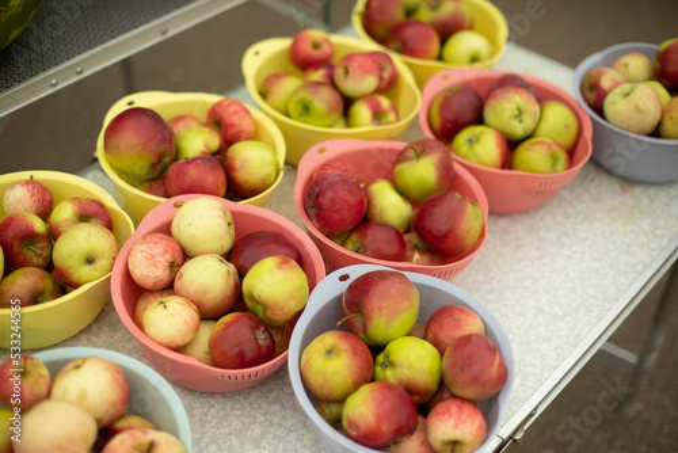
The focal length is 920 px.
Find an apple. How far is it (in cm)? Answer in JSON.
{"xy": [380, 307], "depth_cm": 82.3}
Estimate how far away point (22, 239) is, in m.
0.875
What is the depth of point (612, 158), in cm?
113.5
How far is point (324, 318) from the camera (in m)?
0.865
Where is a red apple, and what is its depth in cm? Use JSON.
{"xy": [449, 224], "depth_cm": 92.9}
